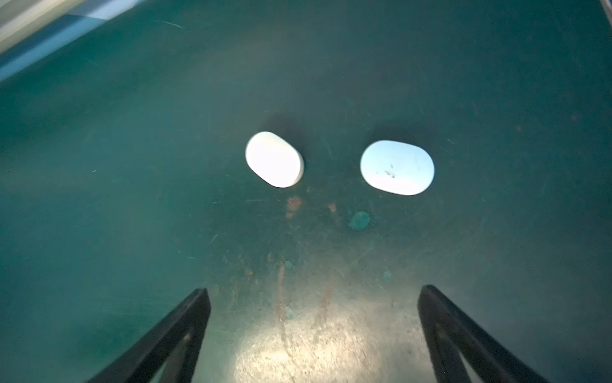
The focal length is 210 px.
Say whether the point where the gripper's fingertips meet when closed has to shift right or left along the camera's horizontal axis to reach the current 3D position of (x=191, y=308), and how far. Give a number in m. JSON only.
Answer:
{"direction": "left", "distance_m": 0.044}

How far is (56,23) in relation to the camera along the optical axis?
0.303 meters

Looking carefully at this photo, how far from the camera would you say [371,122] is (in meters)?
0.211

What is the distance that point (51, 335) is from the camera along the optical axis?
29.0 centimetres

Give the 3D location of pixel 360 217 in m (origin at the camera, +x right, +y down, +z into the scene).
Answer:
(0.052, 0.039, 0.210)

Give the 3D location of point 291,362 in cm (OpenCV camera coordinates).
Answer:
(-1.7, 17.9, 21.9)

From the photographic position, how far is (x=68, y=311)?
28.6 cm

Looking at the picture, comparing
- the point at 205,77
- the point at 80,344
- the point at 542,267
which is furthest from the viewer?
the point at 80,344

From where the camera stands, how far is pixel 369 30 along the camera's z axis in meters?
0.215

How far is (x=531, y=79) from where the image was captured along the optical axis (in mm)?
185

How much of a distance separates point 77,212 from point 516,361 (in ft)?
1.423

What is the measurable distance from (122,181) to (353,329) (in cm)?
31.8

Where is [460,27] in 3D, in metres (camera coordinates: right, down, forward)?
(0.141, -0.127, 0.198)

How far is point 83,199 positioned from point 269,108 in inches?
11.13

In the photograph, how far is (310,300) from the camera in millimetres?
217

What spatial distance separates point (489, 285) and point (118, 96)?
457 millimetres

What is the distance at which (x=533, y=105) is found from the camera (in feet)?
0.602

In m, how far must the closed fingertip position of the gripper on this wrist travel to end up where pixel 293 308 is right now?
0.149

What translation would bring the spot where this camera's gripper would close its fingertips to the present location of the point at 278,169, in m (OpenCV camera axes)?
(-0.027, -0.055, 0.108)

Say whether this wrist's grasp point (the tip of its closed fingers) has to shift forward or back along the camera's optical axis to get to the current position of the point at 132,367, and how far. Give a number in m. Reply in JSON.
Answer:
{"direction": "back", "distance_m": 0.037}

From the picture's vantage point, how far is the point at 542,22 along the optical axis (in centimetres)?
18.4

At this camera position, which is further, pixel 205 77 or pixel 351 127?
pixel 205 77

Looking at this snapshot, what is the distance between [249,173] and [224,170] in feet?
0.103

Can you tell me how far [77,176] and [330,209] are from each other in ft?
1.134

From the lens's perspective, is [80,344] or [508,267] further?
[80,344]

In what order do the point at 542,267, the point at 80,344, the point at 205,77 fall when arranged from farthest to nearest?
the point at 80,344 → the point at 205,77 → the point at 542,267
